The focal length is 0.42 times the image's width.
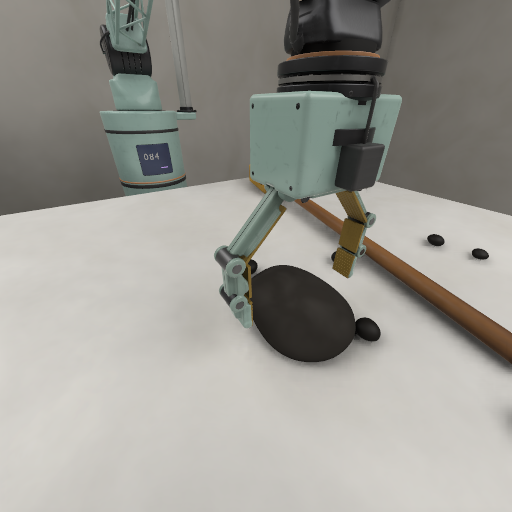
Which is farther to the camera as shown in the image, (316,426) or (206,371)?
(206,371)

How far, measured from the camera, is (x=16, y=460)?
0.702 ft

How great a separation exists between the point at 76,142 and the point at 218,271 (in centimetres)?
154.1

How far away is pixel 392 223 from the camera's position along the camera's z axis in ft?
2.151

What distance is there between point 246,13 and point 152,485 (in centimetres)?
225.8

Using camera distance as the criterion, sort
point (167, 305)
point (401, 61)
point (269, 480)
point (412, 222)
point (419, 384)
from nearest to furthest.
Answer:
point (269, 480) < point (419, 384) < point (167, 305) < point (412, 222) < point (401, 61)

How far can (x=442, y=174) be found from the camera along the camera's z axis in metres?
2.200

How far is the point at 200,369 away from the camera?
0.947 feet

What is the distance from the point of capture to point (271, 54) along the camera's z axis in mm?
1735

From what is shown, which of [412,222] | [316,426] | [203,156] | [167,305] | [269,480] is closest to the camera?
[269,480]

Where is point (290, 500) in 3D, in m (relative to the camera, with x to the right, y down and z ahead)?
(0.029, 0.204, 0.192)

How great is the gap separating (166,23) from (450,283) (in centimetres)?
191.4

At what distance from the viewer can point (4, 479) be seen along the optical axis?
20.3cm

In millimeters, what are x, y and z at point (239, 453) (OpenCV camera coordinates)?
(-16, 188, 219)

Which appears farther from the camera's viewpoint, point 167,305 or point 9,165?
point 9,165

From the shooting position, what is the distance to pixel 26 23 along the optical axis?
43.25 inches

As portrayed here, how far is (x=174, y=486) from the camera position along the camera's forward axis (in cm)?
19.9

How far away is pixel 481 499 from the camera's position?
0.193m

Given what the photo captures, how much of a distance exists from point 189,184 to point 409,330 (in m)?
1.832

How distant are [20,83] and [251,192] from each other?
1.368m

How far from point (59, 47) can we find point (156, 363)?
1.744 meters

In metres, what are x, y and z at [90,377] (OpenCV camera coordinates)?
(-0.201, 0.148, 0.280)

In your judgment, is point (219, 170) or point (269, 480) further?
point (219, 170)
